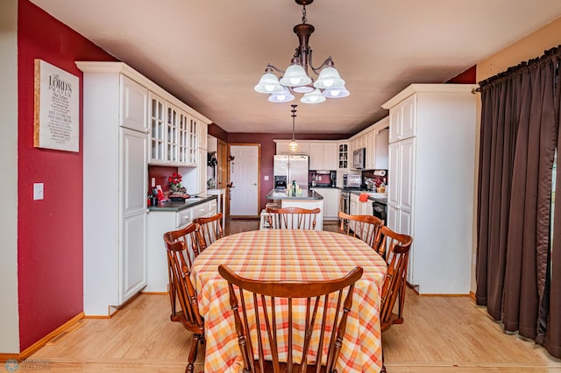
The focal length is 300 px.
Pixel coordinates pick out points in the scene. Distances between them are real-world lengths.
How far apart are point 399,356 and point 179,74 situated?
11.0 feet

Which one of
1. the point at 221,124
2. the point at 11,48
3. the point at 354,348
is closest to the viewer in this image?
the point at 354,348

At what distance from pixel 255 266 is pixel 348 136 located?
22.5 feet

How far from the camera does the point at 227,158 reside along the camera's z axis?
776 centimetres

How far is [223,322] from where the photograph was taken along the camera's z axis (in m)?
1.29

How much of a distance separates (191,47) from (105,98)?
84 cm

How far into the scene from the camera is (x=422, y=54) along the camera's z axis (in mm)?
2727

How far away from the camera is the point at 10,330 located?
1915 millimetres

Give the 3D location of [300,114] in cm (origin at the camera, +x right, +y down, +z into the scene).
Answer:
(36, -130, 543)

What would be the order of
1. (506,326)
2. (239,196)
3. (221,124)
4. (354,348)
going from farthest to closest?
(239,196)
(221,124)
(506,326)
(354,348)

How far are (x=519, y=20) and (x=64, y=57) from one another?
3.31 m

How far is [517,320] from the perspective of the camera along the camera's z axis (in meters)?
2.27

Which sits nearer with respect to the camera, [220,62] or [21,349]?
[21,349]

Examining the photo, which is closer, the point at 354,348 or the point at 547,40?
the point at 354,348

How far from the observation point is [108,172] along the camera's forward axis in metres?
2.50

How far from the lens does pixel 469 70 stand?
3084 millimetres

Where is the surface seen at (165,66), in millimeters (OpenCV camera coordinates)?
(-1183, -1237, 3092)

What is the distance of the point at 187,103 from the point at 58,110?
266cm

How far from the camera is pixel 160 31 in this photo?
7.66 feet

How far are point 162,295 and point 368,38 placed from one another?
9.99 ft

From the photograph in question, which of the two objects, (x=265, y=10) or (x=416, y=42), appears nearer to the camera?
(x=265, y=10)

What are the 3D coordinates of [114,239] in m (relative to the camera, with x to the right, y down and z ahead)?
(-1.39, 0.44, 2.52)

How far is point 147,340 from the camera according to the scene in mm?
2219
